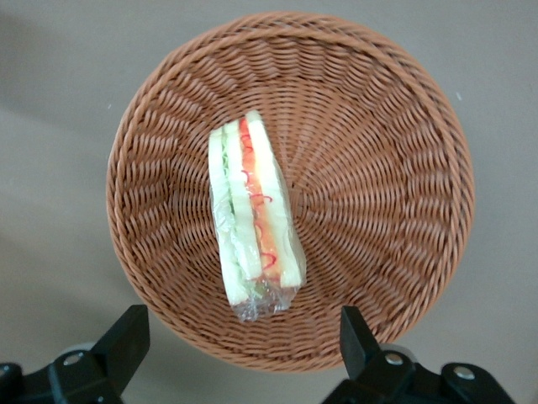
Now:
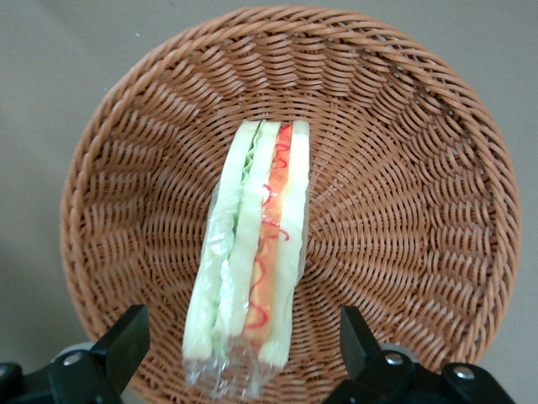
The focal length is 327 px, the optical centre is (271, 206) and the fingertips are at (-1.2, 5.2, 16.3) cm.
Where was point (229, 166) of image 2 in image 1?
[212, 169]
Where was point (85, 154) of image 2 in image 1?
[115, 178]
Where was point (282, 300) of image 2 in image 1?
[280, 241]
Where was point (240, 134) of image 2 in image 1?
[211, 141]
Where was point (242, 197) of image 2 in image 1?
[229, 186]
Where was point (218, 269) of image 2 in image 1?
[230, 241]
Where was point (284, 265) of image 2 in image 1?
[273, 218]
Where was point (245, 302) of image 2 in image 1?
[257, 254]
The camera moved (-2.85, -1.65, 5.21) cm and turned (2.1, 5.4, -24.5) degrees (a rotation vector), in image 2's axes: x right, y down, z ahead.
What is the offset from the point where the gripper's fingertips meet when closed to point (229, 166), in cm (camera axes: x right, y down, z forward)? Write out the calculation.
In image 1: (212, 169)
Lens distortion: small
Without the rotation = (212, 169) rotated by (-2.1, -5.4, 24.5) degrees = (199, 152)
Disparity in x = 199 − 229 = -30 px
Pixels from centre = 199 − 271 = -72 px
Depth = (focal length × move right − pixels from centre × move ahead) ÷ disparity = (327 × (-2.85) − (-72) × 5.21) ÷ (-30) = (-931.95 − (-375.12)) ÷ (-30) = -556.83 ÷ (-30) = 18.6 cm
Right of the camera = (x − centre x) × depth ÷ focal length = (229 − 271) × 18.6 ÷ 327 = -2.4 cm
Down from the camera = (y − centre y) × depth ÷ focal length = (166 − 206) × 18.6 ÷ 327 = -2.3 cm
From the fingertips = (right, down, depth) − fingertips = (-2.4, -2.3, 18.6) − (-1.2, 5.2, 16.3) = (-1.2, -7.5, 2.3) cm
Would closing now pinch that exact spot? no
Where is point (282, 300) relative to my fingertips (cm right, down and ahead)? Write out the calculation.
In image 1: (280, 241)
Lens distortion: small
Without the rotation = (280, 241) rotated by (-2.1, -5.4, 24.5) degrees = (232, 247)
Disparity in y = 247 − 300 = -53 px
Pixels from centre = 247 − 206 = 41 px
Depth = (focal length × move down − pixels from centre × move ahead) ÷ disparity = (327 × (-1.65) − 41 × 5.21) ÷ (-53) = (-539.55 − 213.61) ÷ (-53) = -753.16 ÷ (-53) = 14.2 cm
Right of the camera = (x − centre x) × depth ÷ focal length = (282 − 271) × 14.2 ÷ 327 = 0.5 cm
Down from the camera = (y − centre y) × depth ÷ focal length = (300 − 206) × 14.2 ÷ 327 = 4.1 cm
From the fingertips = (right, down, depth) − fingertips = (0.5, 4.1, 14.2) − (-1.2, 5.2, 16.3) = (1.7, -1.1, -2.1) cm
Would closing now pinch that exact spot? maybe
